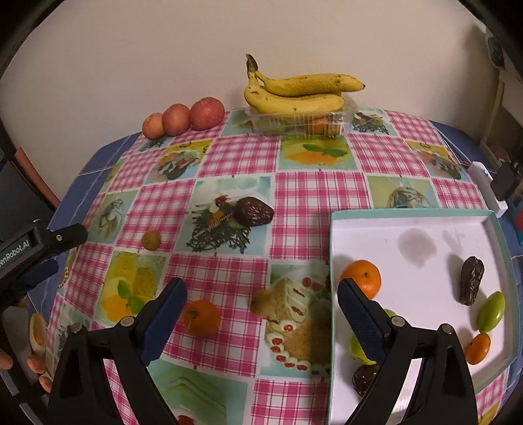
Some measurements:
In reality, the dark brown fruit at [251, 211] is 1.7 inches wide.
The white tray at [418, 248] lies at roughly 6.9 inches from the camera.
